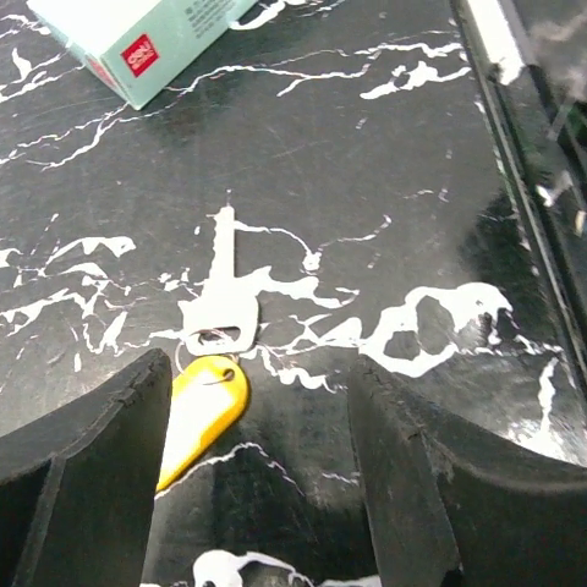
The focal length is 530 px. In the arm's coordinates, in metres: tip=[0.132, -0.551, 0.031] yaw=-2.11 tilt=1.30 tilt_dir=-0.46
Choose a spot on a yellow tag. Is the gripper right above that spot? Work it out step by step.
Yellow tag: pixel (206, 404)
Going straight down, the gripper lands at: (269, 373)
Gap right in the picture ≈ -0.019 m
Gap up in the picture ≈ -0.010 m
Picture right, in the arm's axes = (cos(yaw), sin(yaw)) = (cos(-2.11), sin(-2.11)) = (-0.513, -0.858)
Picture up, in the arm's axes = (-sin(yaw), cos(yaw)) = (0.858, -0.513)
Move = gap right × picture right + gap up × picture up = -0.019 × (-0.513, -0.858) + (-0.010) × (0.858, -0.513) = (0.001, 0.021) m
Target = tip + move = (0.132, -0.551) + (0.001, 0.021) = (0.133, -0.530) m
Length of the move = √(0.001² + 0.021²) = 0.021 m
Lined up (within 0.02 m)? 0.021 ≥ 0.02, so no
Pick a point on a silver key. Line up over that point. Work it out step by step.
Silver key: pixel (226, 294)
Going straight down, the gripper lands at: (269, 373)
Gap right in the picture ≈ -0.014 m
Gap up in the picture ≈ 0.027 m
Picture right, in the arm's axes = (cos(yaw), sin(yaw)) = (cos(-2.11), sin(-2.11)) = (-0.513, -0.858)
Picture up, in the arm's axes = (-sin(yaw), cos(yaw)) = (0.858, -0.513)
Move = gap right × picture right + gap up × picture up = -0.014 × (-0.513, -0.858) + 0.027 × (0.858, -0.513) = (0.030, -0.002) m
Target = tip + move = (0.132, -0.551) + (0.030, -0.002) = (0.162, -0.553) m
Length of the move = √(0.030² + (-0.002)²) = 0.030 m
Lined up to begin with (within 0.02 m)? 0.030 ≥ 0.02, so no
